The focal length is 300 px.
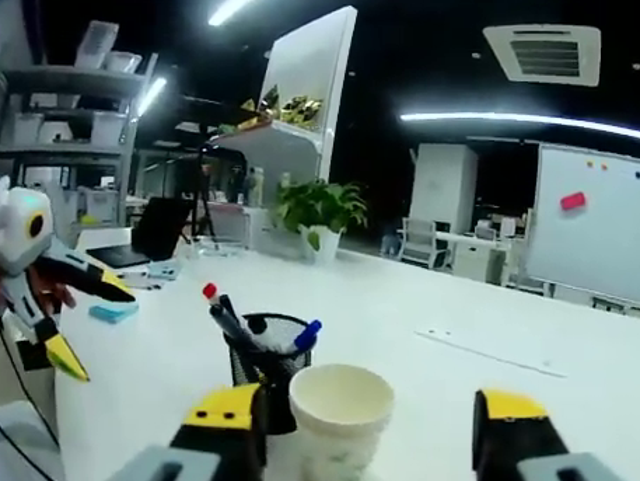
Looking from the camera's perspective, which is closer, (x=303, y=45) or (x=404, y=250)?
(x=303, y=45)

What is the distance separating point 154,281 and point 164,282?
0.03m

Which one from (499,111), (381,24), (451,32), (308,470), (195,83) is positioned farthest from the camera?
(195,83)

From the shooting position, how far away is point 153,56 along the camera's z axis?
1700 mm

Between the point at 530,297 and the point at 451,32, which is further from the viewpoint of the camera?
the point at 451,32

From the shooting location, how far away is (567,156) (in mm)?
867

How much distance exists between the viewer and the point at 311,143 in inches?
52.62

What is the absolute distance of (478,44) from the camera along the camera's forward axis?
6.639 ft

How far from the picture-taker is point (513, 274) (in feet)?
8.85

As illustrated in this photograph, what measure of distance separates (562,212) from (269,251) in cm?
123.1

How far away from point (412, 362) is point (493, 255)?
3.00m

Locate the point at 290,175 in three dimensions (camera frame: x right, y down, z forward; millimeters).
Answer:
(-156, -329, 1491)

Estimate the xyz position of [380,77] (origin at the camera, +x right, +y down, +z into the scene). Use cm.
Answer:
(67.2, -204.1, 323.7)

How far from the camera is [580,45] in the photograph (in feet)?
3.80

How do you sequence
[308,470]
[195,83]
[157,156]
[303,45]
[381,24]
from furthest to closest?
[157,156] > [195,83] > [381,24] > [303,45] > [308,470]

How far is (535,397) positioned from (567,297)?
8.682 feet

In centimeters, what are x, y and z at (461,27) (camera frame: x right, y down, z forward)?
(112.7, -190.4, 186.7)

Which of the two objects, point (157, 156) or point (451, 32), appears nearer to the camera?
point (451, 32)

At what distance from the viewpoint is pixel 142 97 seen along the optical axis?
1791 mm

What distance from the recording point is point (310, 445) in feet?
0.54

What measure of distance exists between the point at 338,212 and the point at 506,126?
4.75 m

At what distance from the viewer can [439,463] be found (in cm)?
19.9

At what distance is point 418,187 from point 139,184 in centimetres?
615.9
